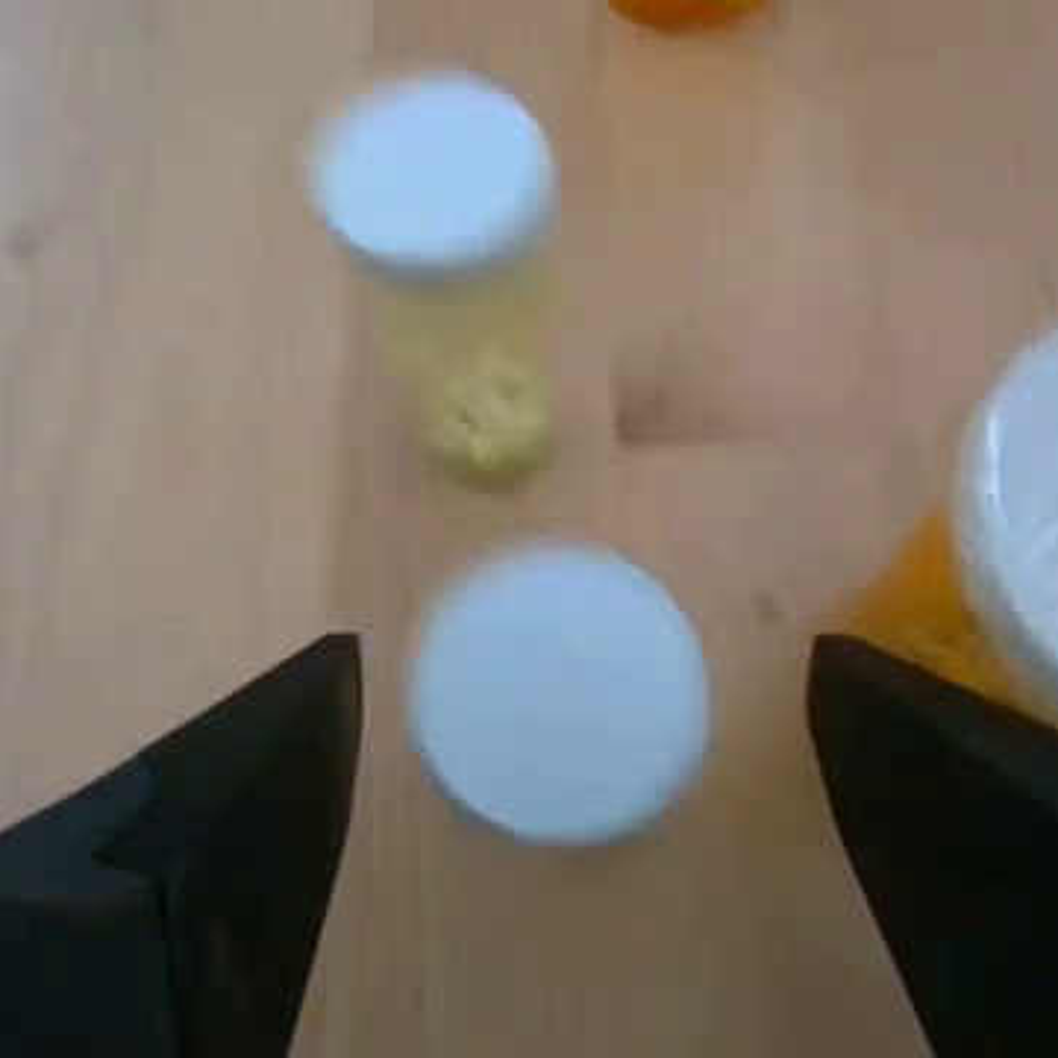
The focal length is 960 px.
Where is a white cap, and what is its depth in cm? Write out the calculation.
Location: (556, 671)
Endpoints: (559, 545), (559, 841)
Size in the image = 841 - 545 = 296 px
Actual size ≈ 2.4 cm
Depth = focal length * actual size / size in the image = 960 * 2.4 / 296 = 7.8 cm
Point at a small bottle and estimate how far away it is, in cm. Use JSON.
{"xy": [433, 157], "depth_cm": 10.3}
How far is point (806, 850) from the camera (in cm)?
12.9
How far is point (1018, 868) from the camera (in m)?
0.072
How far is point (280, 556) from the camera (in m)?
0.149
